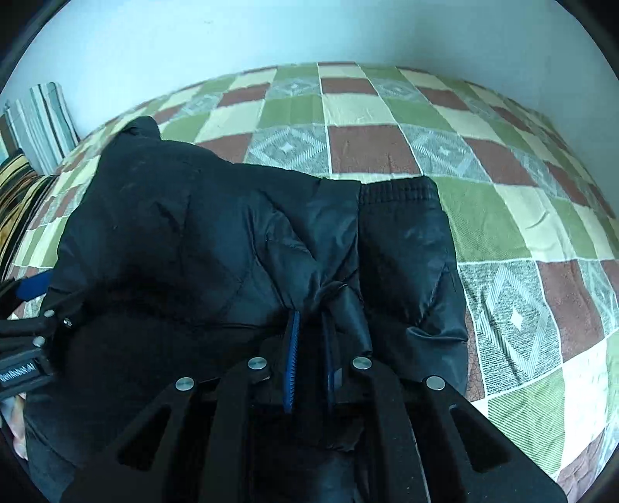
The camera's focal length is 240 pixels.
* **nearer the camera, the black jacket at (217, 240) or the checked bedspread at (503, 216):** the black jacket
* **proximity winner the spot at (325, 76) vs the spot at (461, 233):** the spot at (461, 233)
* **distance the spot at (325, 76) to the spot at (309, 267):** 46.8 centimetres
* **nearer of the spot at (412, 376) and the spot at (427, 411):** the spot at (427, 411)
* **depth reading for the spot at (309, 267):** 11.8 centimetres
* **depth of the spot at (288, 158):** 24.5 centimetres
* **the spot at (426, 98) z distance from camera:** 33.4 centimetres
